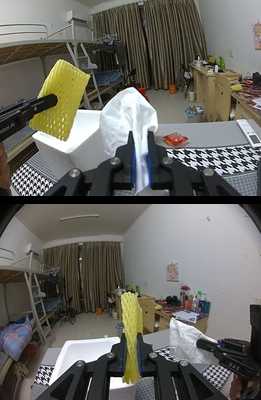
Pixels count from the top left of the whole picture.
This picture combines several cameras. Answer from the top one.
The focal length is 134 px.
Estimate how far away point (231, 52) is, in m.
1.70
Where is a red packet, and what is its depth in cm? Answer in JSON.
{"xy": [176, 139], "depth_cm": 41.1}
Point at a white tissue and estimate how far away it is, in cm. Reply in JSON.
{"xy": [130, 113], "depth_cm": 13.8}
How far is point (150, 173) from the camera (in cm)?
7.3
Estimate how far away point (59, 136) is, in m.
0.17
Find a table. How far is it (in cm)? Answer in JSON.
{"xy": [216, 159], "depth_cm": 31.5}
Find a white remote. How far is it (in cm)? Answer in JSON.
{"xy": [250, 133], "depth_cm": 34.6}
